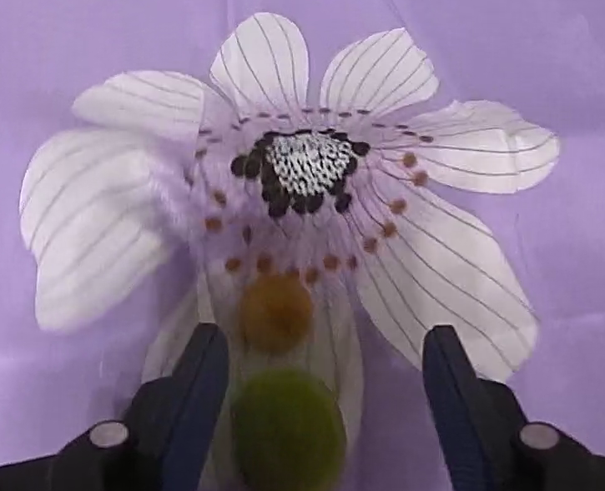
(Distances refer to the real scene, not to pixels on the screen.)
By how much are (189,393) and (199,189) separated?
9.8 cm

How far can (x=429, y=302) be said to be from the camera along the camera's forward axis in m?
0.200

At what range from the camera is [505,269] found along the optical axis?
211 mm

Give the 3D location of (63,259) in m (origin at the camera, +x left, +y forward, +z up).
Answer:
(0.085, 0.167, -0.006)

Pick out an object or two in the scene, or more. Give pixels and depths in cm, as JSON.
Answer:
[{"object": "small orange-brown fruit", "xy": [275, 313], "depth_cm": 16.9}, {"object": "green fruit", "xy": [286, 439], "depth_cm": 14.0}]

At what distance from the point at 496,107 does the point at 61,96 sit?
0.728ft

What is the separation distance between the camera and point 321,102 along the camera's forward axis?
23.8 cm

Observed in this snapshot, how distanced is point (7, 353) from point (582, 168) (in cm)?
26.1

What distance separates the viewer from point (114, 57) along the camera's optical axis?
0.245 meters

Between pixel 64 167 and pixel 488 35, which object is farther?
pixel 488 35

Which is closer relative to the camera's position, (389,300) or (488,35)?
(389,300)

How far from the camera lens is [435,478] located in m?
0.162

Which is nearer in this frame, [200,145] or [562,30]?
[200,145]

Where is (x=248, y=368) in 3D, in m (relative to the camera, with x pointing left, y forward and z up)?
(0.019, 0.170, -0.042)

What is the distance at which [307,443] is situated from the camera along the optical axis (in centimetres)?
14.1

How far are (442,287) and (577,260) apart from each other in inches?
2.88

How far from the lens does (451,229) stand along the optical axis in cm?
21.0

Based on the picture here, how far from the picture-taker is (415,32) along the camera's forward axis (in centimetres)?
28.9
